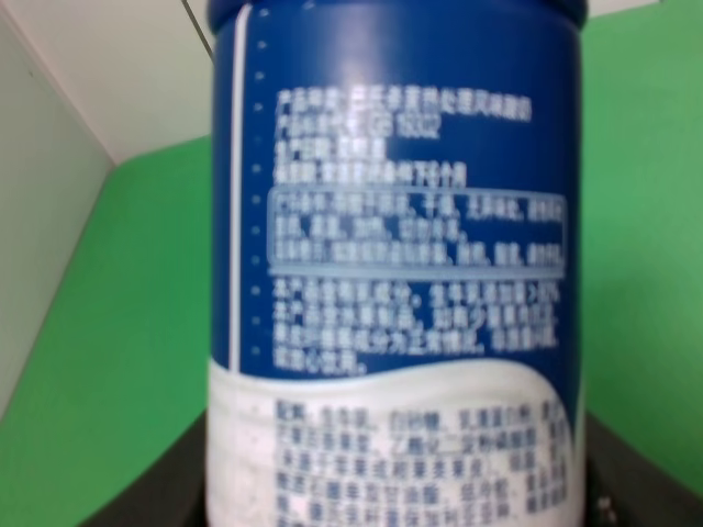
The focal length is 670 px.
Query: Given 25 centimeters, is pixel (x=29, y=154) nearer the camera than that? Write 1 for yes and 0 for no.
Result: 0
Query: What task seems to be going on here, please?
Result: Gripping or picking up a bottle
Query: What is the distance between the camera and pixel (x=182, y=283)?
Result: It's roughly 50.2 centimeters from the lens.
Query: How far do you reckon pixel (x=604, y=24) is from the bottle @ (x=394, y=251)?
Result: It comes to 53.3 centimeters.
Query: How much deeper does pixel (x=21, y=462) sit in the image than the bottle @ (x=394, y=251)?
Result: by 36.4 centimeters
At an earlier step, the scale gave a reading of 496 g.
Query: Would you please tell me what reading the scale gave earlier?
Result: The scale gave a reading of 496 g.
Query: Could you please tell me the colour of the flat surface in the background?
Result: The surface is green.
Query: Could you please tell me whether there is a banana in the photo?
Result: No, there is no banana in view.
